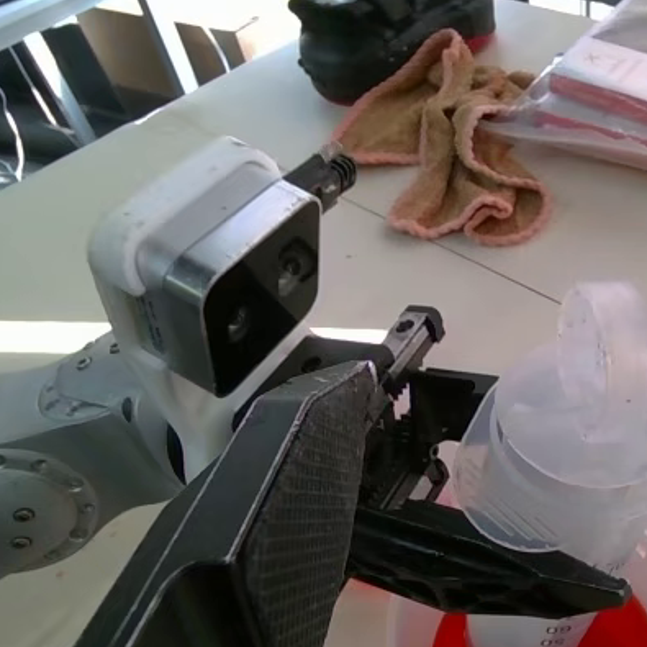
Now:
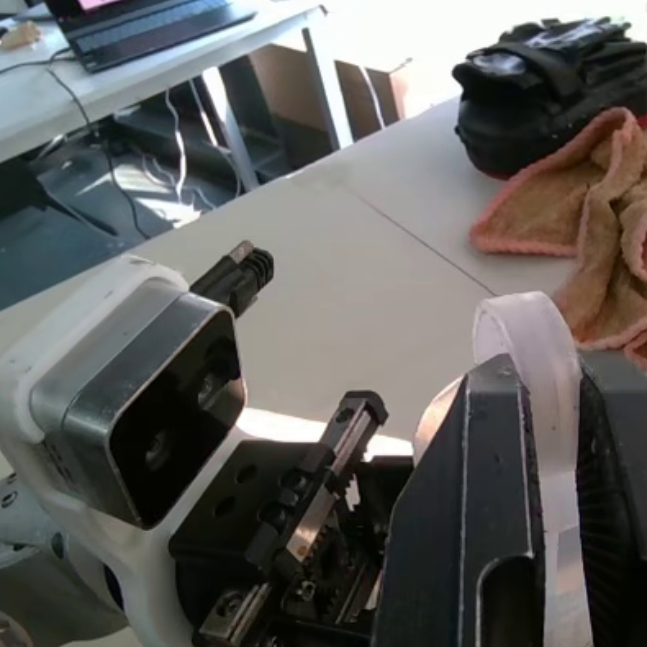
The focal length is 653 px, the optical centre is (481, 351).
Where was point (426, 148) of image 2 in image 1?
[274, 83]
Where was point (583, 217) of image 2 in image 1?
[423, 127]
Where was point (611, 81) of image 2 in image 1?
[439, 6]
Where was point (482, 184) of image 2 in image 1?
[331, 111]
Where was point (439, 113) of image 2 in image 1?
[284, 53]
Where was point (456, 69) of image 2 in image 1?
[291, 2]
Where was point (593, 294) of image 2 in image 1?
[435, 188]
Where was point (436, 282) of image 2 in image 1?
hidden
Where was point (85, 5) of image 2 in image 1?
out of view
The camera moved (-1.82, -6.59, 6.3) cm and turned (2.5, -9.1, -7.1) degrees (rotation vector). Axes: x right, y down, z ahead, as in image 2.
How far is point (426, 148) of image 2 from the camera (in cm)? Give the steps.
Same point in image 1: (274, 83)
Lens distortion: small
With the camera's turn undone = (274, 83) rotated by (-2.5, 9.1, 7.1) degrees = (417, 108)
Disparity in y = 108 - 148 = -40 px
Pixels from centre = 108 - 351 = -243 px
Depth = (focal length · move down - pixels from centre · move ahead) / disparity = (653 · (-6.59) - (-243) · 6.3) / (-40) = (-4303.27 - (-1530.9)) / (-40) = -2772.37 / (-40) = 69.3 cm
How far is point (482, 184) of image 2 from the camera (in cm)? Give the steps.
Same point in image 1: (331, 111)
Lens distortion: small
With the camera's turn undone = (331, 111) rotated by (-2.5, 9.1, 7.1) degrees = (466, 137)
Disparity in y = 137 - 184 = -47 px
Pixels from centre = 137 - 351 = -214 px
Depth = (focal length · move down - pixels from centre · move ahead) / disparity = (653 · (-6.59) - (-214) · 6.3) / (-47) = (-4303.27 - (-1348.2)) / (-47) = -2955.07 / (-47) = 62.9 cm
